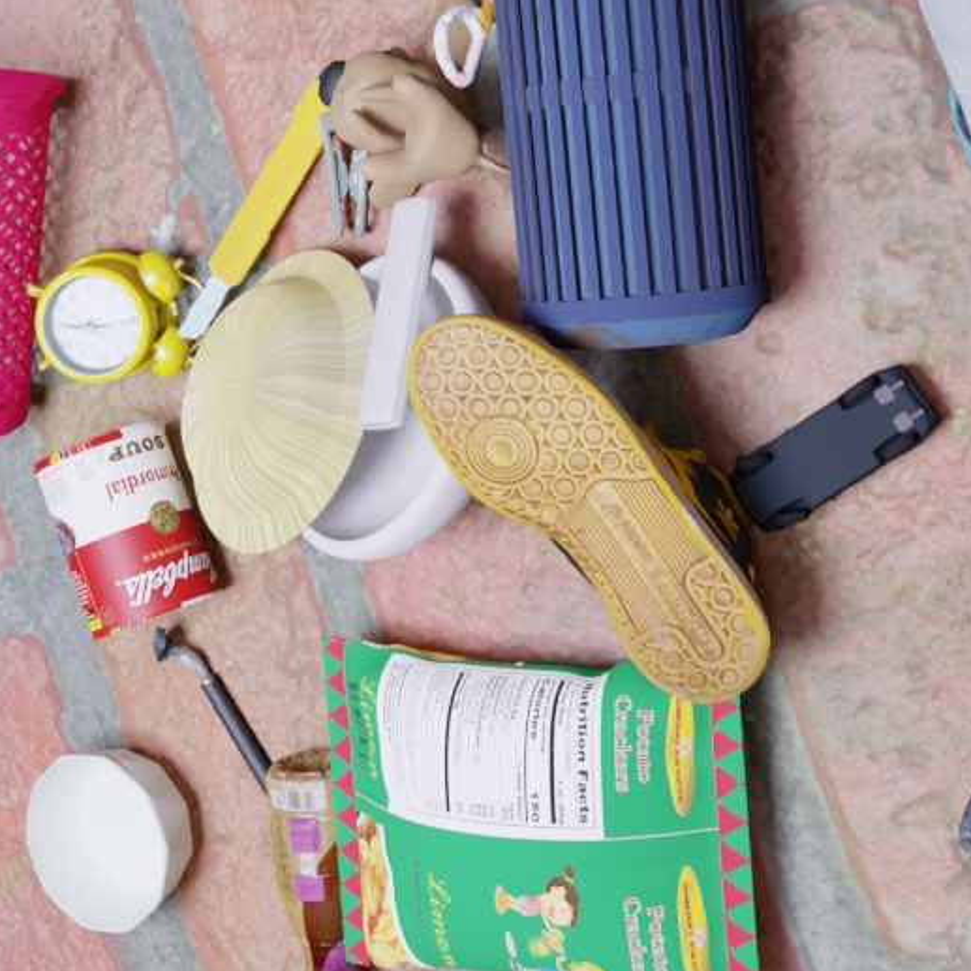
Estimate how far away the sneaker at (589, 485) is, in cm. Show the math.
Opposite edges: (427, 328), (761, 674)
Actual size across the line of sight ≈ 24.9 cm
Size in the image = √((761 − 427)² + (674 − 328)²) = 481 px
Focal length ≈ 1720 px
Depth = focal length × actual size / size in the image = 1720 × 24.9 / 481 = 89.0 cm
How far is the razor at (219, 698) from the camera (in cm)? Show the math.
Opposite edges: (155, 628), (271, 769)
Actual size across the line of sight ≈ 11.7 cm
Size in the image = √((271 − 155)² + (769 − 628)²) = 183 px
Depth = focal length × actual size / size in the image = 1720 × 11.7 / 183 = 110.0 cm
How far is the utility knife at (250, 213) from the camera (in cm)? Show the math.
Opposite edges: (329, 92), (188, 339)
Actual size across the line of sight ≈ 17.4 cm
Size in the image = √((329 − 188)² + (339 − 92)²) = 284 px
Depth = focal length × actual size / size in the image = 1720 × 17.4 / 284 = 105.4 cm
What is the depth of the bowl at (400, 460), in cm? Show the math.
Opposite edges: (471, 281), (339, 559)
Actual size across the line of sight ≈ 17.4 cm
Size in the image = √((471 − 339)² + (559 − 281)²) = 308 px
Depth = focal length × actual size / size in the image = 1720 × 17.4 / 308 = 97.2 cm
